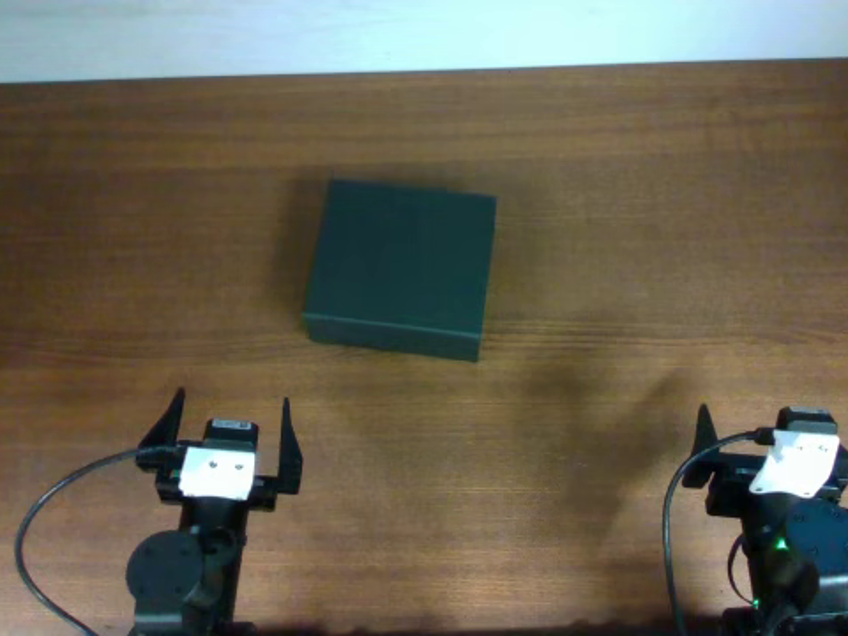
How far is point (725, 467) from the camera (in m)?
0.711
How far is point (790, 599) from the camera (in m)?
0.631
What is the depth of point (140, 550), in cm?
60.0
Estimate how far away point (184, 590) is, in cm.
58.5
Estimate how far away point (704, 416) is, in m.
0.773
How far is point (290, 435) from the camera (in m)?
0.737
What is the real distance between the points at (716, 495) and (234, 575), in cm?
42.8
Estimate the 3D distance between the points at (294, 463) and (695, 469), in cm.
36.3
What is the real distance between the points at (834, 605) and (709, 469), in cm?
16.3
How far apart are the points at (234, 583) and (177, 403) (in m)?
0.173
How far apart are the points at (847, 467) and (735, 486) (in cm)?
10.5
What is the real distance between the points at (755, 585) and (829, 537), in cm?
9.9
